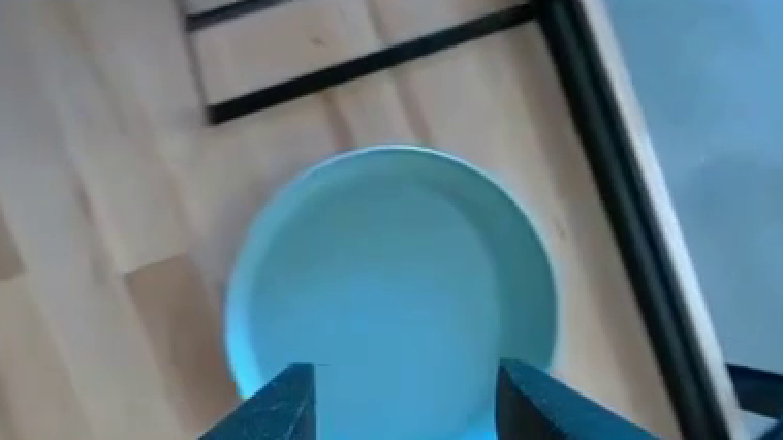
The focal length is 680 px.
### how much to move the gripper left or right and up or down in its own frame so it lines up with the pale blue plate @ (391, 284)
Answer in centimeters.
right 1.4 / down 8.4

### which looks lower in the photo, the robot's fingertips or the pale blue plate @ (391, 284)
the robot's fingertips

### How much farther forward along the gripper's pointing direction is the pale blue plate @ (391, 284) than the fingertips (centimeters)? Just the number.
26.4

